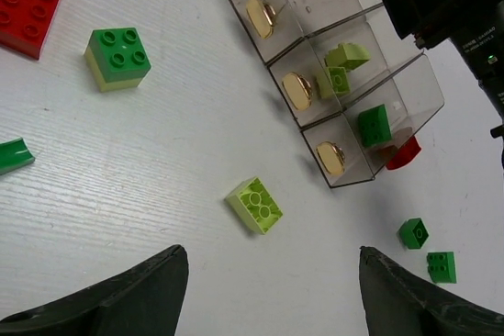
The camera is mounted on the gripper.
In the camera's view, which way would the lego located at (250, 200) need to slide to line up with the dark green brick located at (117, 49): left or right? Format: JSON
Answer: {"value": "left"}
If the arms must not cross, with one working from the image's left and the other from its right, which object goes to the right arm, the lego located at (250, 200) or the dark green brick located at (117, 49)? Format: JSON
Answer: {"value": "the lego"}
